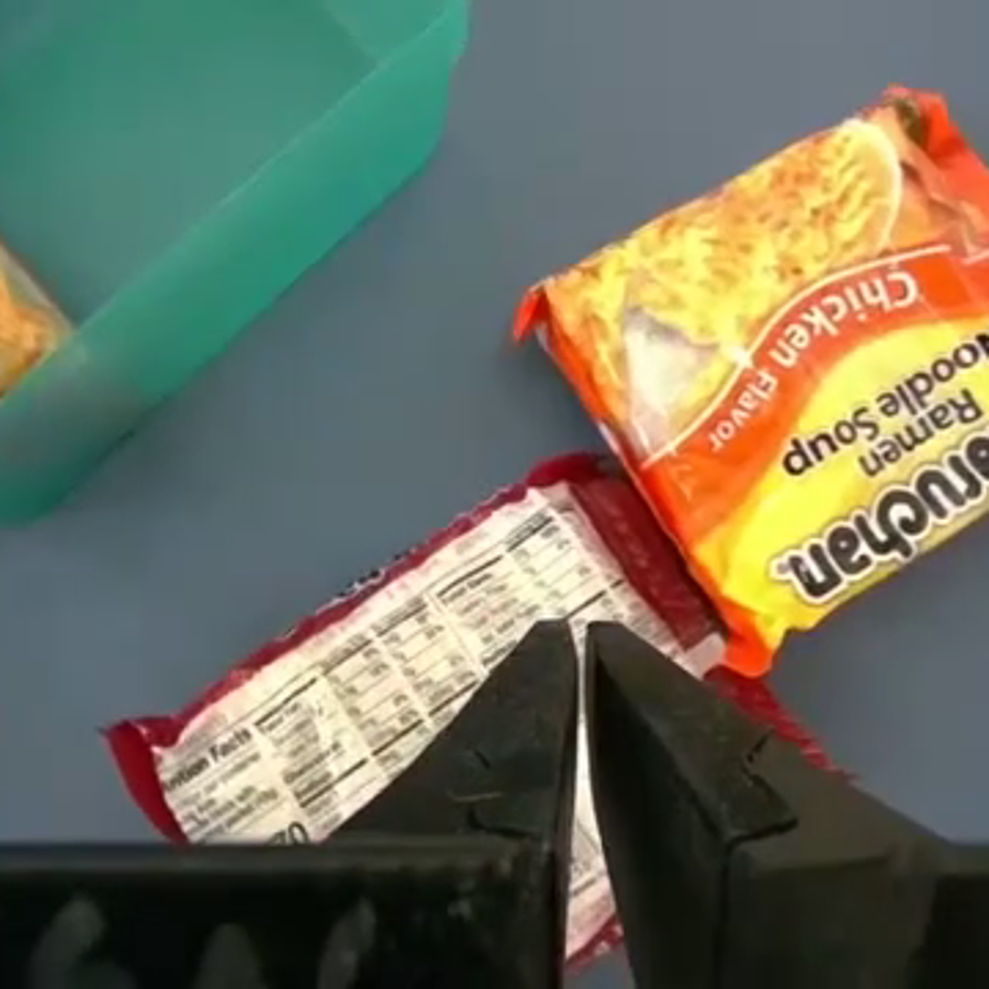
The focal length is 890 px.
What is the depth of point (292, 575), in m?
0.236
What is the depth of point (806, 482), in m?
0.213
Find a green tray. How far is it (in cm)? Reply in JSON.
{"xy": [171, 138], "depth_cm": 25.0}
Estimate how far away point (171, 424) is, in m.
0.240
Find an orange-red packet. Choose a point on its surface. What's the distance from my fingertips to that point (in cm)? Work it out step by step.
Where the fingertips would meet: at (582, 658), depth: about 11.0 cm
Orange-red packet: at (842, 355), depth: about 21.9 cm
Forward = object depth - fingertip depth = 21.9 - 11.0 = 10.9 cm
Right of the fingertips: about 7.4 cm
Down from the fingertips: about -5.5 cm
Total distance = sqrt(forward^2 + right^2 + down^2) = sqrt(10.9^2 + 7.4^2 + (-5.5)^2) = 14.3 cm
